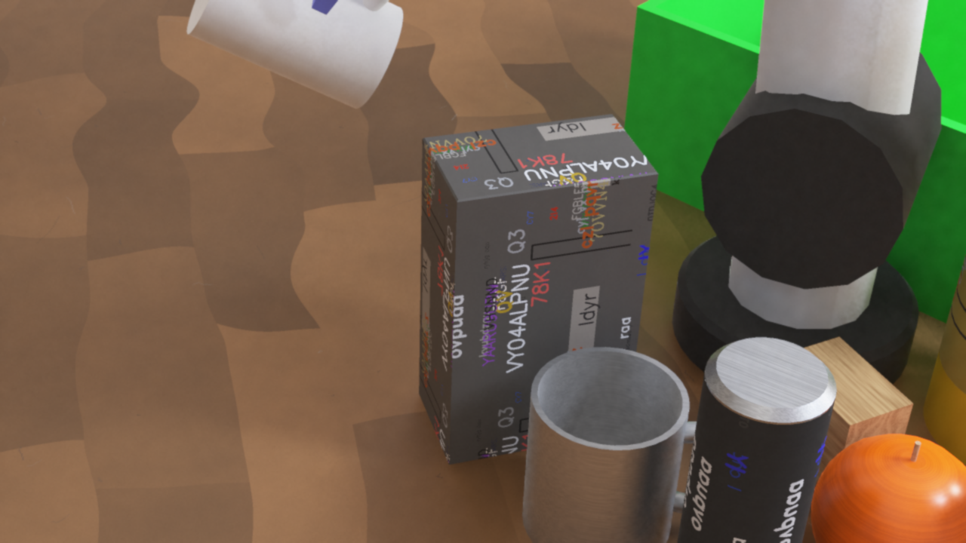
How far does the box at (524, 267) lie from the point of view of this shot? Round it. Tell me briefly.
0.67 m, roughly.
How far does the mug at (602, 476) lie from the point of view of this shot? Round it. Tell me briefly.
0.64 m, roughly.
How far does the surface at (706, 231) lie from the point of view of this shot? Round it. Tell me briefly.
0.91 m, roughly.
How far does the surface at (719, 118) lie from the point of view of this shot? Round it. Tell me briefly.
0.89 m, roughly.
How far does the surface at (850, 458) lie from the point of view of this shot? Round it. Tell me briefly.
0.65 m, roughly.
